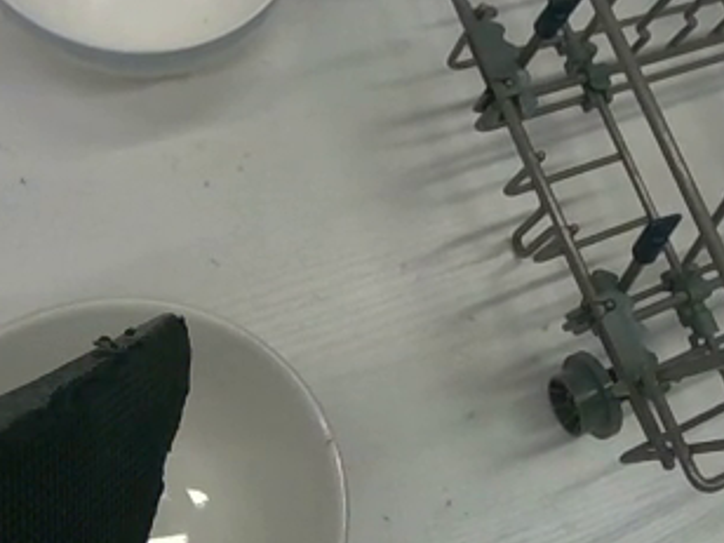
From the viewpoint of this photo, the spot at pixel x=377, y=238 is 39.1 cm away.
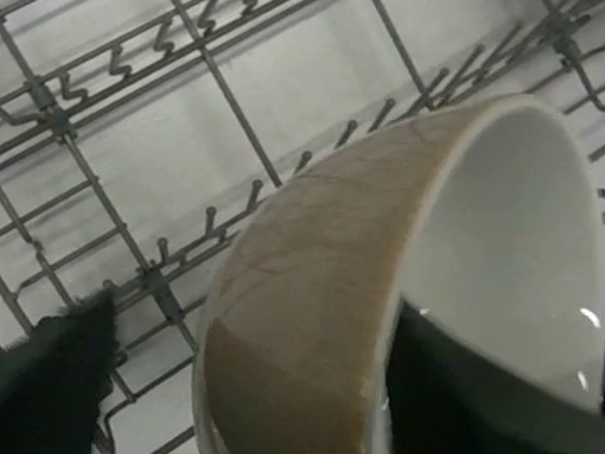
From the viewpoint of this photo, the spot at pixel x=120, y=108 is 37.8 cm away.
